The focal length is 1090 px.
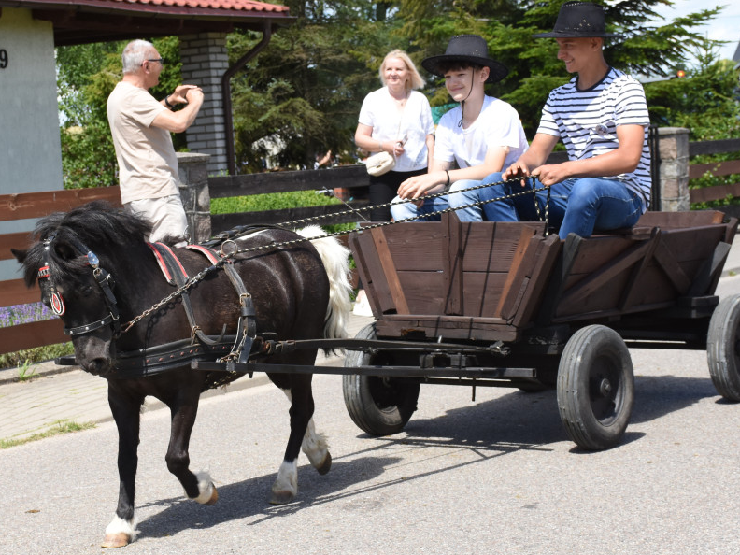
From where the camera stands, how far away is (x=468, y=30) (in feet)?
73.4

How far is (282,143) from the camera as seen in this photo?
121ft

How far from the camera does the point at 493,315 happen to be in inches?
231

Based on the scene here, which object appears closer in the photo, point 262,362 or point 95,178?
point 262,362

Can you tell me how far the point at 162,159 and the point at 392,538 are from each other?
144 inches

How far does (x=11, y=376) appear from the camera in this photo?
8715 millimetres

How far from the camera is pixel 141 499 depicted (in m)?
5.67

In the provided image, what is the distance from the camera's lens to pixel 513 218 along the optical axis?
246 inches

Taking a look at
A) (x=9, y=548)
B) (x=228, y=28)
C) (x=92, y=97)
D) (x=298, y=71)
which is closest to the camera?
(x=9, y=548)

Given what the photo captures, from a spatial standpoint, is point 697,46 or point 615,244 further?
point 697,46

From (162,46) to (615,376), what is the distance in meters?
25.7

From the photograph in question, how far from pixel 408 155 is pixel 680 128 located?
9.14 meters

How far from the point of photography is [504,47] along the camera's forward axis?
20.6 metres

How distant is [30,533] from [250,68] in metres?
31.8

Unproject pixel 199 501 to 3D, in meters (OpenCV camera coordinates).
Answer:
(-0.81, 1.06, 5.14)

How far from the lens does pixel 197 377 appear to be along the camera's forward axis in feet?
16.6

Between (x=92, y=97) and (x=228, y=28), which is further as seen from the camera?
(x=92, y=97)

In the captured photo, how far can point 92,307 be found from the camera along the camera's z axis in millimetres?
4608

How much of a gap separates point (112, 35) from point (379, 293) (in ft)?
44.2

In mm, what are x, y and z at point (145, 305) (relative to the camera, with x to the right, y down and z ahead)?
(-1008, 124, 4872)

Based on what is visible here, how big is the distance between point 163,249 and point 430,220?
190 centimetres

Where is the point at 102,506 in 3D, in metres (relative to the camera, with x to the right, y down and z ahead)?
(-1.37, 1.17, 5.55)

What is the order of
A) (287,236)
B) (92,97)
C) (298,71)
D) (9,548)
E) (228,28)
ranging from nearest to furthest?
1. (9,548)
2. (287,236)
3. (228,28)
4. (92,97)
5. (298,71)
